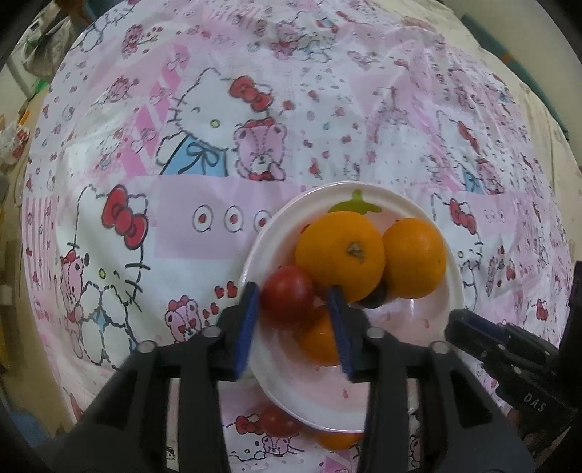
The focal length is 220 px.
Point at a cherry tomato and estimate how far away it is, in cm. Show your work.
Position in the image: (287, 293)
Opposite edges: (287, 266), (287, 328)
Size in pixels = 328 - 266 = 62 px
True size: about 3.7 cm
Depth = focal length * true size / size in pixels = 220 * 3.7 / 62 = 13.1 cm
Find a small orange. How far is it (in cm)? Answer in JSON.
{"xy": [413, 242], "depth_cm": 14.1}
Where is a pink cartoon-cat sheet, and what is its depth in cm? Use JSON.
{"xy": [184, 120], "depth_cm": 16.0}
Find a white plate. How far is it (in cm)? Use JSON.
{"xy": [320, 396], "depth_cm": 12.8}
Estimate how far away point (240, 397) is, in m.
0.126
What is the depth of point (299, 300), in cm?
12.1
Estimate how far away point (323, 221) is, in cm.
13.8
